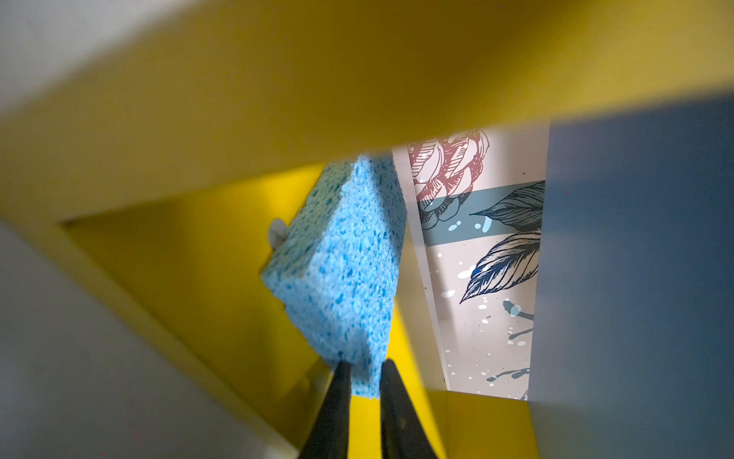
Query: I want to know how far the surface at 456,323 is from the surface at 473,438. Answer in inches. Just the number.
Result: 7.9
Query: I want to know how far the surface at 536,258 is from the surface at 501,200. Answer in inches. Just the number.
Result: 5.0
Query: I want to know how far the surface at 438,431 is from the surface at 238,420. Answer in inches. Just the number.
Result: 13.3
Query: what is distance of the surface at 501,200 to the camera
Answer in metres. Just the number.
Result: 0.415
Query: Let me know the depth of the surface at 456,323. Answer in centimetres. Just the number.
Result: 55.6
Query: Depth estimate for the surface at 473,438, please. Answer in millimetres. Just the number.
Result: 385
